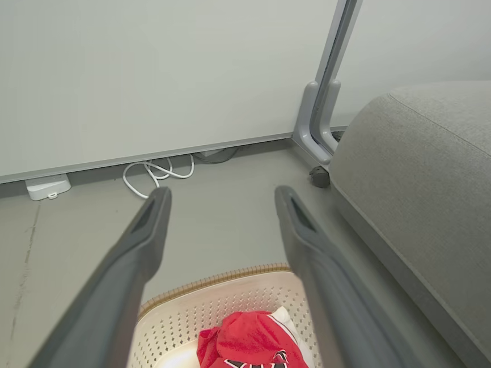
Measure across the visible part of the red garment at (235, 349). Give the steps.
Physical size ≈ 15.5 cm
Opposite edges: (197, 349), (299, 349)
Apparent size = 299 - 197 = 102 px
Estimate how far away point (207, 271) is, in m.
0.563
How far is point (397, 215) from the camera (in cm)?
47.7
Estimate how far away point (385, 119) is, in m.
0.495
